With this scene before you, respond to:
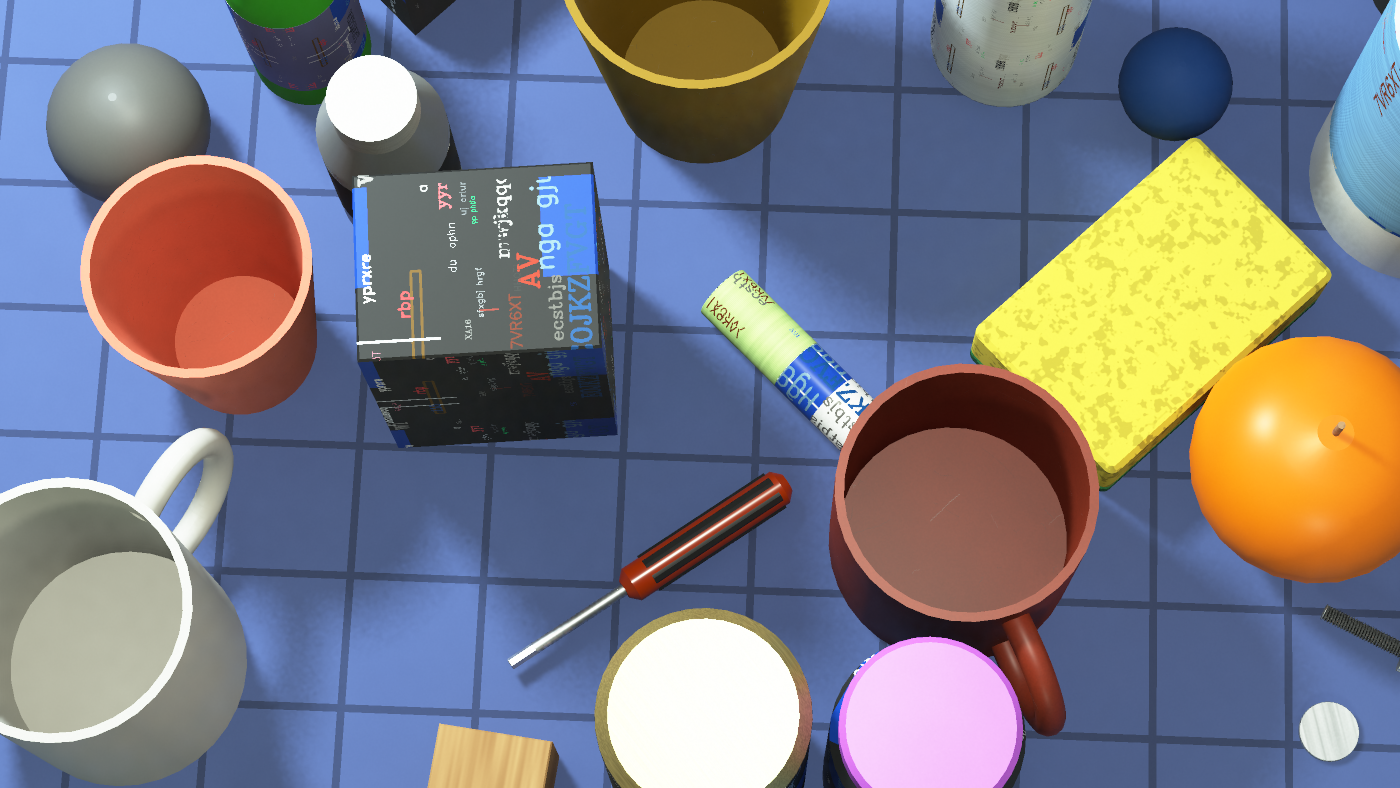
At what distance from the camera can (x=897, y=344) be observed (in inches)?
42.39

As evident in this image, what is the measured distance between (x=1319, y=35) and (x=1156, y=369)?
0.498 feet

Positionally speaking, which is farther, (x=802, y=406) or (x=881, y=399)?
(x=802, y=406)

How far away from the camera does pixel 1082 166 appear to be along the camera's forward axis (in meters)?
1.092

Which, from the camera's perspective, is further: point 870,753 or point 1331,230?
point 1331,230

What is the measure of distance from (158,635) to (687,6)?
292 mm

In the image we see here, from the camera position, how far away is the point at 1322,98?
1.097 metres

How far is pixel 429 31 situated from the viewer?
1109mm

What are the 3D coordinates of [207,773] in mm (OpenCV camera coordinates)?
(-168, 129, 1043)

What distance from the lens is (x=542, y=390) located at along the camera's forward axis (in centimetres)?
100.4

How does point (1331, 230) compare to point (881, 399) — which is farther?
point (1331, 230)

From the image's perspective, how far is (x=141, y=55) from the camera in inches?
41.57

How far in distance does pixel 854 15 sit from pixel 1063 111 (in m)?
0.083

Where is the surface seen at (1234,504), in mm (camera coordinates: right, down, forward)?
(175, 36, 1002)

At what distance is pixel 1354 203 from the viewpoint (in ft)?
3.427

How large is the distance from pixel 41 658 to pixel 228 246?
0.509 feet

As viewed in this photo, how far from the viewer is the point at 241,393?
3.369ft
